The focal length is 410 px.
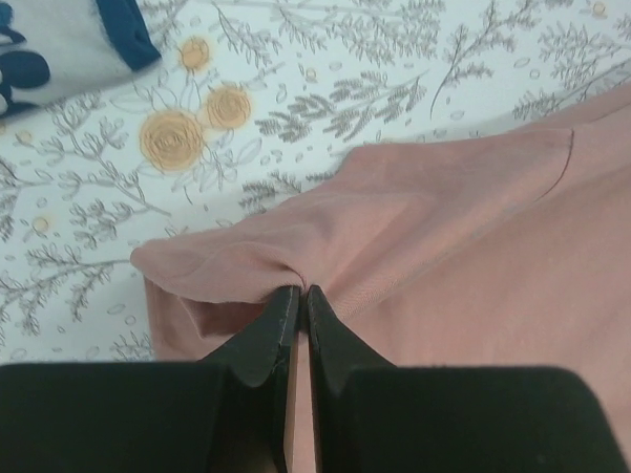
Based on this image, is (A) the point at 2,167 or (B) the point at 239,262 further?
(A) the point at 2,167

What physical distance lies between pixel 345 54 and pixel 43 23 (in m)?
0.18

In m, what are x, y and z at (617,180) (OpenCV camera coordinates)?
(0.183, -0.034, 0.252)

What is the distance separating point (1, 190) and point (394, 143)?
24.7 centimetres

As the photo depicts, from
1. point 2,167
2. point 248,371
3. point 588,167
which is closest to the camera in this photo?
point 248,371

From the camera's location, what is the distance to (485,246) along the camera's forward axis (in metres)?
0.24

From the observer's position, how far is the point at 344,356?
8.2 centimetres

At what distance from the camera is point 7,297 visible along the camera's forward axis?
0.25 metres

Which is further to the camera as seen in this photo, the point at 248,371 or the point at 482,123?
the point at 482,123

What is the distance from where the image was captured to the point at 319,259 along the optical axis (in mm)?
172

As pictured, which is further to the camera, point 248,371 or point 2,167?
point 2,167

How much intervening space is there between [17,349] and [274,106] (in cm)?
22.2

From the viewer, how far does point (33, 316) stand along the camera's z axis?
24.9 centimetres

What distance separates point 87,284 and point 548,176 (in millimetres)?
272

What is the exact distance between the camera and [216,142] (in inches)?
10.14

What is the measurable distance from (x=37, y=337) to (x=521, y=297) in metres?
0.30

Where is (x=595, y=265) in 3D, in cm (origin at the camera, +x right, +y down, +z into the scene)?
(17.0, 1.8, 25.2)

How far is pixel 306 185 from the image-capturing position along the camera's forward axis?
26.2 centimetres

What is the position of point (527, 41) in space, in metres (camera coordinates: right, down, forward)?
(0.139, -0.128, 0.273)

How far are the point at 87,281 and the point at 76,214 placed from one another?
42 mm

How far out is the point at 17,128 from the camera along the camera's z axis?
9.75 inches

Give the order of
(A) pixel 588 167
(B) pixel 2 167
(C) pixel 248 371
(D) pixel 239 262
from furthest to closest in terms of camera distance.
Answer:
(B) pixel 2 167 → (A) pixel 588 167 → (D) pixel 239 262 → (C) pixel 248 371

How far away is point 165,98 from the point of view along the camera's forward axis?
25.5cm
